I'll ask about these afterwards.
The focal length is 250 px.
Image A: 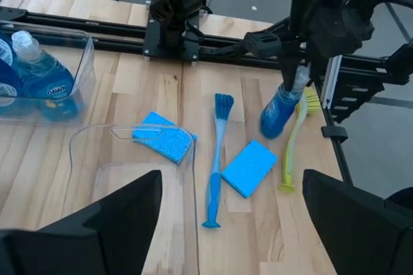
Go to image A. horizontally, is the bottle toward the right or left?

Right

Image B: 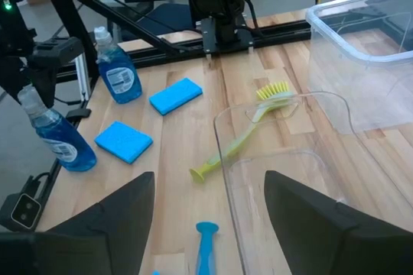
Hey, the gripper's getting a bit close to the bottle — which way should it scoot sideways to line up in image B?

Left

